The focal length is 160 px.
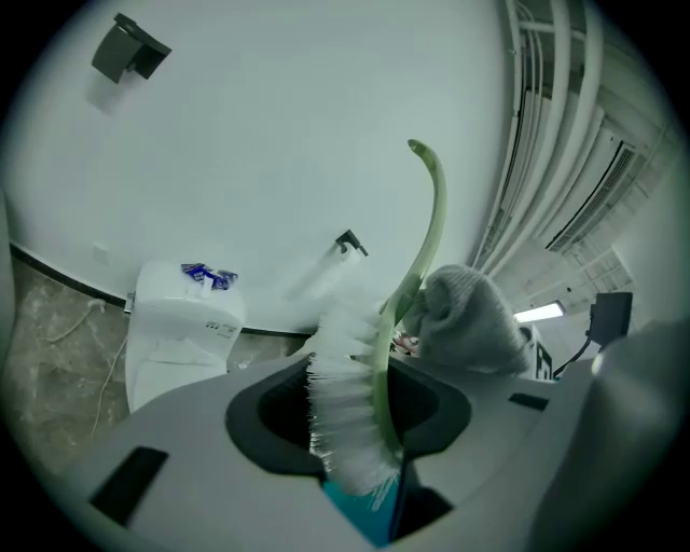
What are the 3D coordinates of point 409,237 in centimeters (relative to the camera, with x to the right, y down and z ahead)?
(46.2, -27.1, 112.2)

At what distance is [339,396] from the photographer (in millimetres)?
83

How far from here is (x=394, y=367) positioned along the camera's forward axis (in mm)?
88

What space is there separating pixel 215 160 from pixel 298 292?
2.742 ft

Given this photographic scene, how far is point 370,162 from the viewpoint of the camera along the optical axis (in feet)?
1.99

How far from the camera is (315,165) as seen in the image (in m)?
0.53

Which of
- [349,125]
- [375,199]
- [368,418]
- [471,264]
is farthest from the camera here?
[471,264]

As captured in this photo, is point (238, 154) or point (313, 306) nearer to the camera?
point (238, 154)

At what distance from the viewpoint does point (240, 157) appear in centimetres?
39.9

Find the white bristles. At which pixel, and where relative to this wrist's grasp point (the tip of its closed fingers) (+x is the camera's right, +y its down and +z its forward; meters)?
(342,402), offset (-0.010, 0.020, -0.030)

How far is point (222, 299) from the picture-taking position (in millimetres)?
468

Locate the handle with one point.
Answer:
[430, 231]

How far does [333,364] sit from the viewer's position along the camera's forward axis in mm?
95

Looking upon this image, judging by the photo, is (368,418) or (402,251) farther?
(402,251)

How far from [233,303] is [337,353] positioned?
0.57m

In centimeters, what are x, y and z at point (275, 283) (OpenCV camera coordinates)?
(-39.7, 4.5, 88.9)

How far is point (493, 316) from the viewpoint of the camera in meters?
0.07

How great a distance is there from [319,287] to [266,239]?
1.698 ft

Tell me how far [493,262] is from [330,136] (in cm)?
273.1
